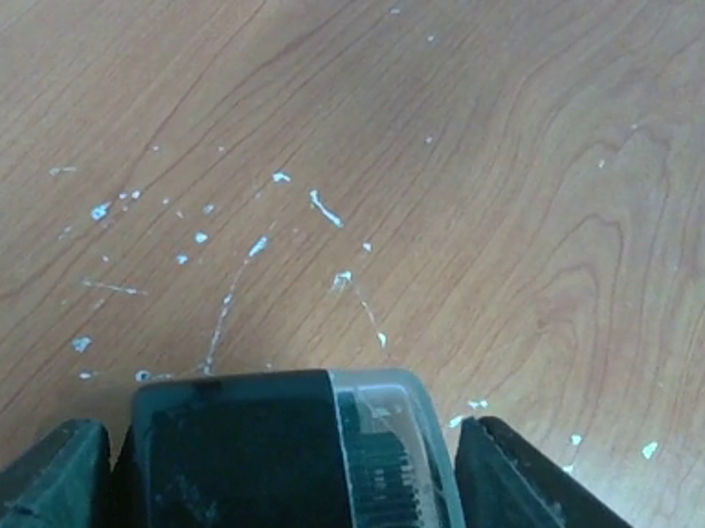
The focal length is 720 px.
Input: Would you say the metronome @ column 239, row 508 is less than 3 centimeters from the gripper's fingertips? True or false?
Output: true
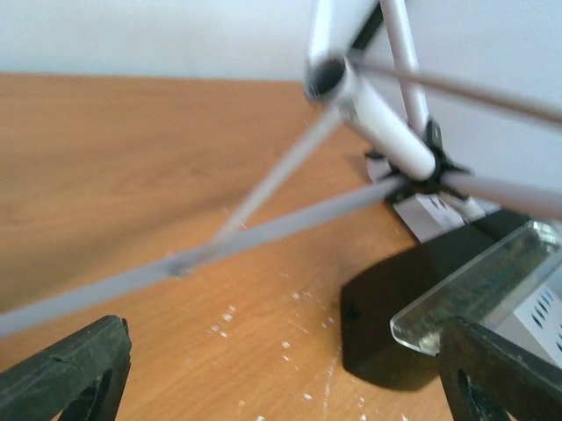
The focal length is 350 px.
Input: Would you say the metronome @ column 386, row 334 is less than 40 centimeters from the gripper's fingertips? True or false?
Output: true
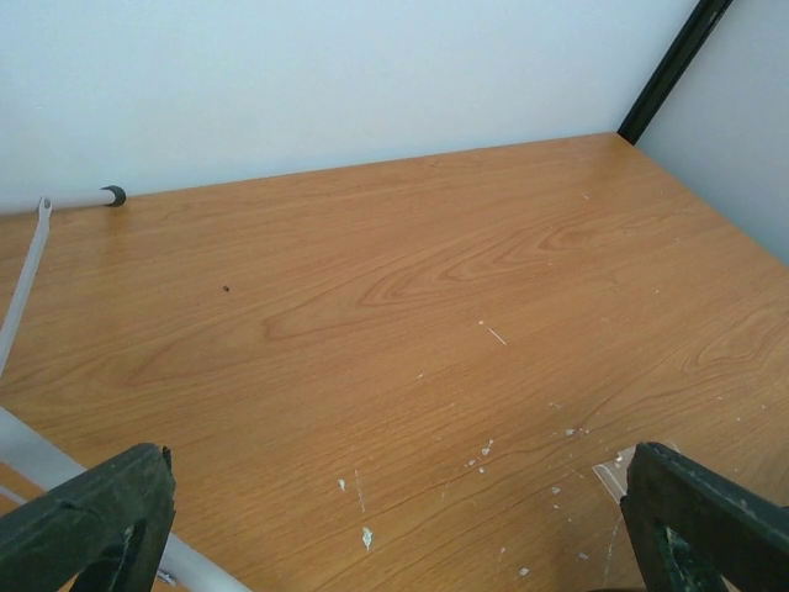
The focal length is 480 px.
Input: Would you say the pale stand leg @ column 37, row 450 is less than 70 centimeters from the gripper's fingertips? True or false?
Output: true
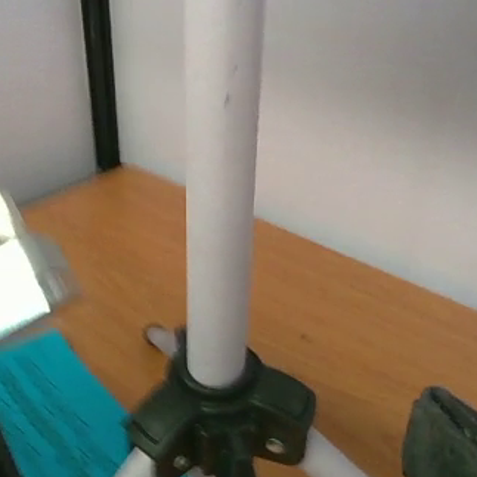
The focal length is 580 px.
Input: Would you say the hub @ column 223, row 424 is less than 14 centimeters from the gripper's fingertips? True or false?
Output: true
